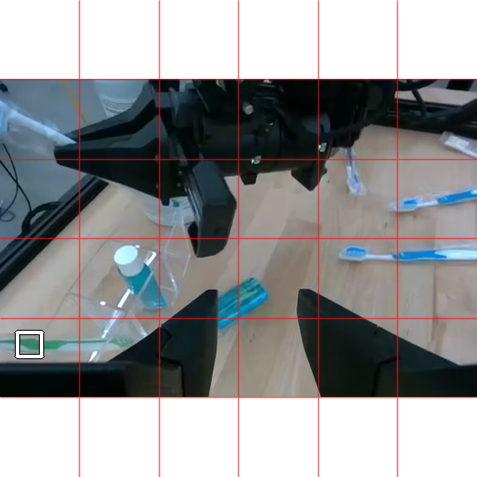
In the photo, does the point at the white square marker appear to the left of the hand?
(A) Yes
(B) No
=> (A) Yes
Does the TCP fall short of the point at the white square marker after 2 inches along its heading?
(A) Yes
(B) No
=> (A) Yes
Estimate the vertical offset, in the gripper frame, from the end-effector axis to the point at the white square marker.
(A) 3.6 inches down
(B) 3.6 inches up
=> (A) 3.6 inches down
